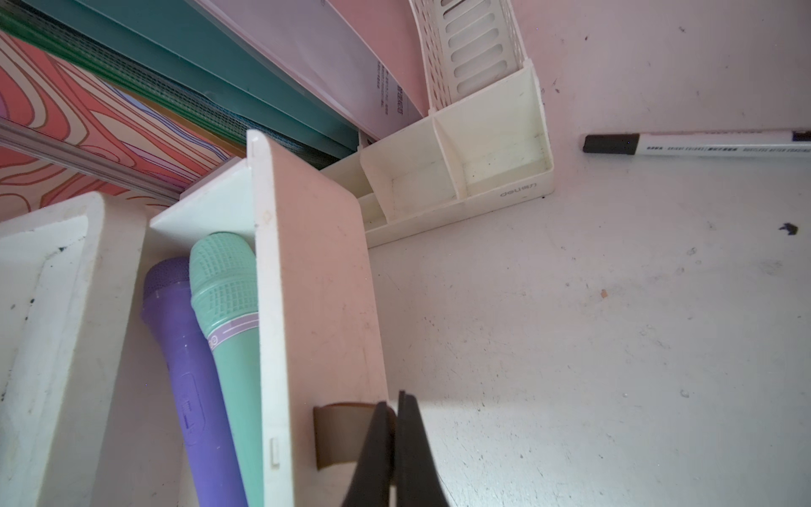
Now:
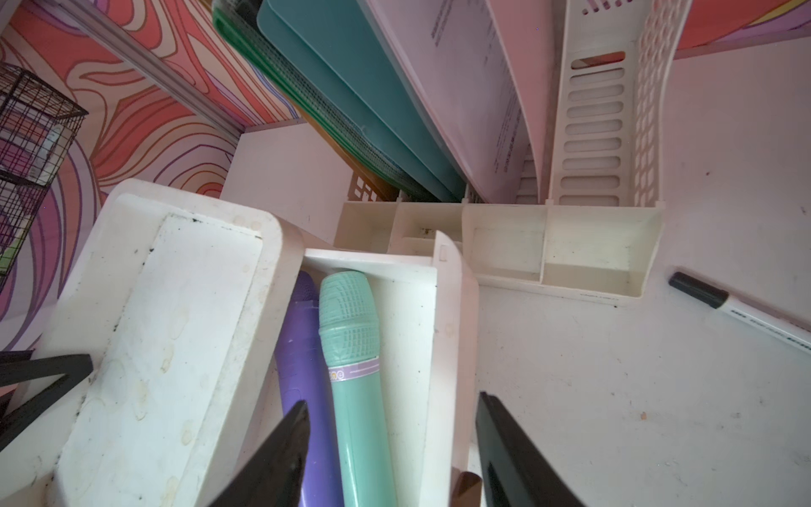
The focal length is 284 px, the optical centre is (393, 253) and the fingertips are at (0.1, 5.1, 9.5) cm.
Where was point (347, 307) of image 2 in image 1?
[211, 266]
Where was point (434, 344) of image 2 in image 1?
[257, 241]
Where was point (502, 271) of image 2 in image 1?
[424, 207]
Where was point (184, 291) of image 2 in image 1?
[54, 323]
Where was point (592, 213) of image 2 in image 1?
[475, 105]
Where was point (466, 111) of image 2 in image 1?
[314, 49]
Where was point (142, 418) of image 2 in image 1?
[11, 476]
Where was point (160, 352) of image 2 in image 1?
[29, 395]
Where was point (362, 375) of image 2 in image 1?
[238, 332]
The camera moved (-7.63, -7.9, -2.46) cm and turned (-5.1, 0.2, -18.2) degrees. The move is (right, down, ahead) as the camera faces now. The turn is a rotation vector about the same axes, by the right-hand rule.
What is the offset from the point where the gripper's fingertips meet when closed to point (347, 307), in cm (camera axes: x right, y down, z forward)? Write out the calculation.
Match in image 1: (211, 266)
Lens distortion: small
Without the rotation = (211, 266) rotated by (5.1, -0.2, 18.2) degrees = (217, 183)
Disparity in x = 217 - 347 = -130 px
Pixels from centre = 217 - 393 = -176 px
Depth = (focal length × move right - pixels from centre × move ahead) / disparity = (284 × (-7.63) - (-176) × (-2.46)) / (-130) = (-2166.92 - 432.96) / (-130) = -2599.88 / (-130) = 20.0 cm
Right of the camera ≈ -3.2 cm
Down from the camera ≈ 3.6 cm
Offset = (right, down, depth) - fingertips = (-3.2, 3.6, 20.0) - (0.1, 5.1, 9.5) = (-3.3, -1.5, 10.5) cm
If I closed now, would that point be between the fingertips? no
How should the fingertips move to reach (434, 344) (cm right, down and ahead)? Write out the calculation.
Match in image 1: (257, 241)
Lens distortion: small
Without the rotation = (257, 241) rotated by (5.1, -0.2, 18.2) degrees = (269, 173)
Disparity in y = 173 - 344 = -171 px
Pixels from centre = 173 - 253 = -80 px
Depth = (focal length × move down - pixels from centre × move ahead) / disparity = (284 × (-7.9) - (-80) × (-2.46)) / (-171) = (-2243.6 - 196.8) / (-171) = -2440.4 / (-171) = 14.3 cm
Right of the camera ≈ 2.1 cm
Down from the camera ≈ 4.3 cm
Offset = (right, down, depth) - fingertips = (2.1, 4.3, 14.3) - (0.1, 5.1, 9.5) = (2.0, -0.8, 4.8) cm
If I closed now, would that point be between the fingertips? no
